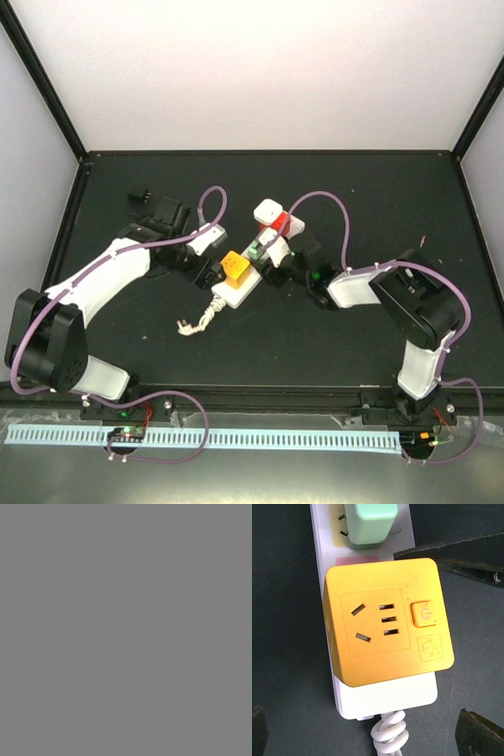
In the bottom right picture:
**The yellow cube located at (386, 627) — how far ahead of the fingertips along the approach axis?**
~0.034 m

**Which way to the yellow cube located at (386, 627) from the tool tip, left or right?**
right

